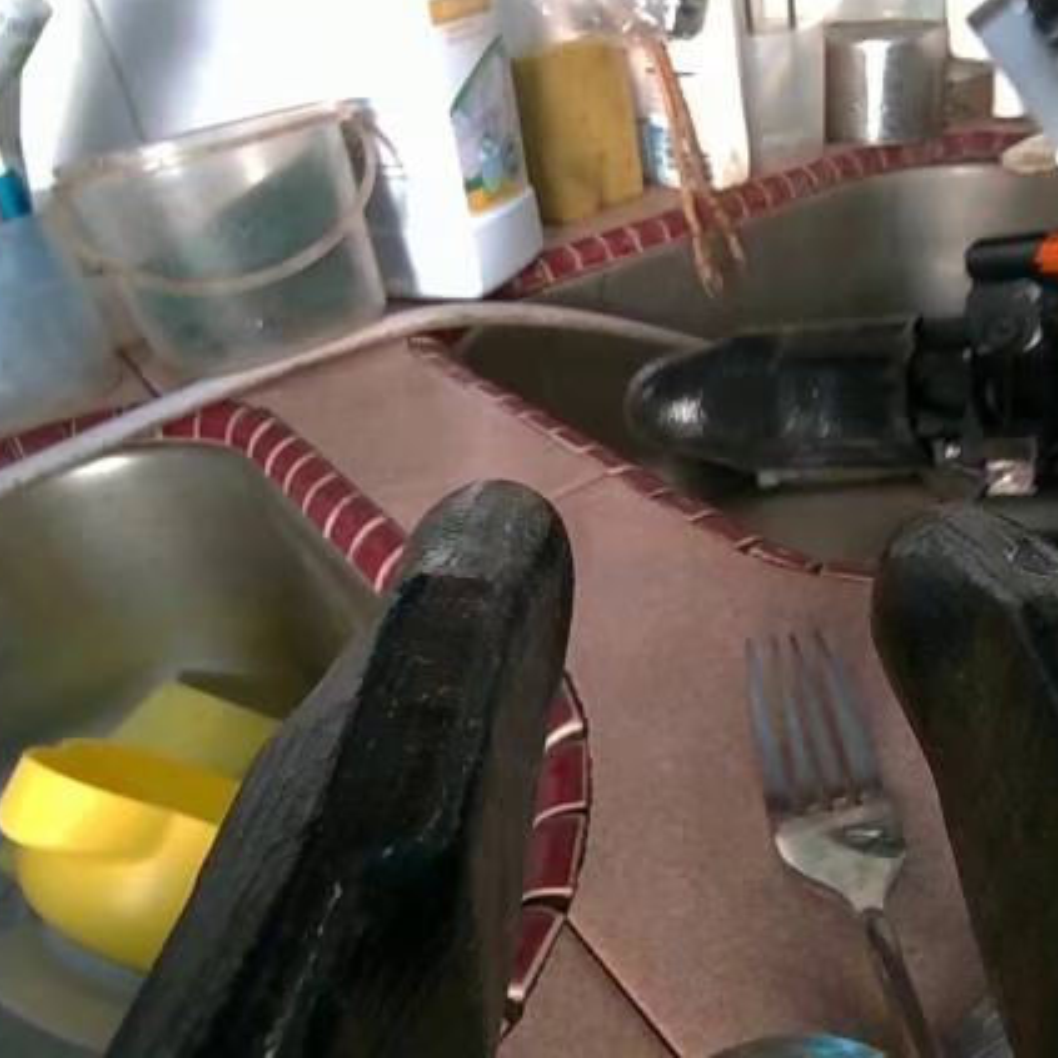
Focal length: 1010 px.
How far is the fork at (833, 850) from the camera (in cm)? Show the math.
True size ≈ 2.3 cm
Opposite edges: (787, 862), (901, 835)
Apparent size = √((901 − 787)² + (862 − 835)²) = 117 px
Distance from the camera = focal length × true size ÷ apparent size = 1010 × 2.3 ÷ 117 = 19.9 cm
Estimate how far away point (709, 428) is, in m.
0.229
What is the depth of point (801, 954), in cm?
17.4
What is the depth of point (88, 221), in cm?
37.5
